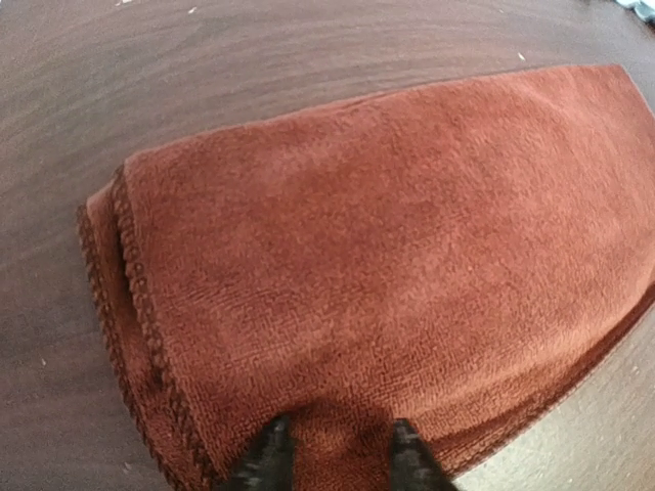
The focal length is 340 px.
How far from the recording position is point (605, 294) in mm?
116

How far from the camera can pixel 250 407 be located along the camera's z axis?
3.42 inches

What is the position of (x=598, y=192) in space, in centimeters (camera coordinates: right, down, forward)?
(12.6, -3.0, 13.1)

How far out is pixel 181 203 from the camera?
96 millimetres

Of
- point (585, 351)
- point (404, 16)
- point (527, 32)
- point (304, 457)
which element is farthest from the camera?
point (527, 32)

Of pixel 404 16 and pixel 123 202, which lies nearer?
pixel 123 202

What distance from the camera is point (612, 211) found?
0.130 meters

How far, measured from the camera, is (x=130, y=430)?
9.2 centimetres

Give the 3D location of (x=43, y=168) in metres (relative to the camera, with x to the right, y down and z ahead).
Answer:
(-0.130, -0.039, 0.112)

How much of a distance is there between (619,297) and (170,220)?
0.180m

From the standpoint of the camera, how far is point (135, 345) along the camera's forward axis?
0.091 meters

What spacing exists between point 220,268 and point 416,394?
68mm

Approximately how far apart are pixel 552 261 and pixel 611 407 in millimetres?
86

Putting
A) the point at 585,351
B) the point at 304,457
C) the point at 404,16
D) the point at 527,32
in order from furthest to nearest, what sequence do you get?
the point at 527,32 → the point at 404,16 → the point at 585,351 → the point at 304,457

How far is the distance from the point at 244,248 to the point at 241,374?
36 millimetres

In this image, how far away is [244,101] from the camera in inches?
5.21

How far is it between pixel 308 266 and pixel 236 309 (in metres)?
0.024

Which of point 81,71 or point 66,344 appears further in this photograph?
point 81,71

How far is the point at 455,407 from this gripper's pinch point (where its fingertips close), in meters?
0.037

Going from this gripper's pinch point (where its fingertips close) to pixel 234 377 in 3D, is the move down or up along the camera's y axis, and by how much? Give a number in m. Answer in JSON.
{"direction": "up", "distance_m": 0.020}

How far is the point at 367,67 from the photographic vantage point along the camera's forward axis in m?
0.147

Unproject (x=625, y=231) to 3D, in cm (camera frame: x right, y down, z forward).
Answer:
(14.4, -1.2, 12.9)

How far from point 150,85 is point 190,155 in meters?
0.068

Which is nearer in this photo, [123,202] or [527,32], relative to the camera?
[123,202]

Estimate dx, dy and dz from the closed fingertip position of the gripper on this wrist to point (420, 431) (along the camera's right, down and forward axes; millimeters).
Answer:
(25, 1, 2)

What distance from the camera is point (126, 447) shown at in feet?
0.296

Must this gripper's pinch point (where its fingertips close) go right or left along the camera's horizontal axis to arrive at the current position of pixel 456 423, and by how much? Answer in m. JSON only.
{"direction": "right", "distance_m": 0.038}
